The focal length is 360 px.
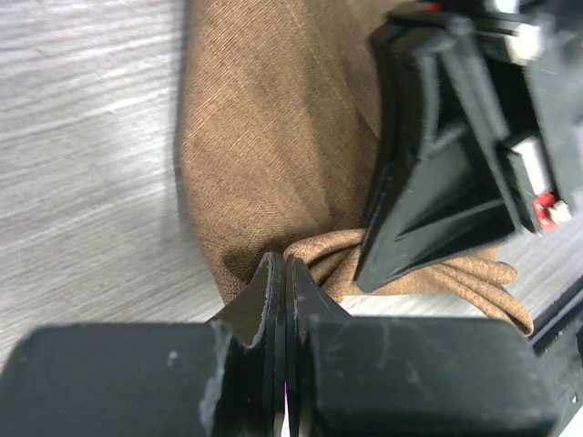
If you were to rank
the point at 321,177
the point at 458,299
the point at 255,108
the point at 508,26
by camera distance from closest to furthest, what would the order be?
the point at 508,26 < the point at 255,108 < the point at 321,177 < the point at 458,299

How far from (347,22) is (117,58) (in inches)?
4.50

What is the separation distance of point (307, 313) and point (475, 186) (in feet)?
0.375

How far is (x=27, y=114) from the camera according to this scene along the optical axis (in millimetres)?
130

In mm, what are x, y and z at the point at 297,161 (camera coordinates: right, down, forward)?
(3, -30, 183)

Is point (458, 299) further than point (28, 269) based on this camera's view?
Yes

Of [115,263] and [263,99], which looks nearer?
[115,263]

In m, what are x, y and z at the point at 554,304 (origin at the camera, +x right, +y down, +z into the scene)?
(0.259, 0.083, 0.350)

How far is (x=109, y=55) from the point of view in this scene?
0.462 feet

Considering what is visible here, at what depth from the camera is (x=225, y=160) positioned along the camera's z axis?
16.4 cm

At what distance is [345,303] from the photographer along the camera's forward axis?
0.214 m

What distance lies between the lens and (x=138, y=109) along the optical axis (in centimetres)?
14.8

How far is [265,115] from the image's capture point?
17.3 centimetres

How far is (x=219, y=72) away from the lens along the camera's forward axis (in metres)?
0.158

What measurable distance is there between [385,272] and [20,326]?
16.0 cm

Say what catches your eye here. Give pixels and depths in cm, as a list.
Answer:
- napkin (264,137): 17.4 cm

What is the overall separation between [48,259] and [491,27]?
6.93 inches

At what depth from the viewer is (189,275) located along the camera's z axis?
16.5 centimetres
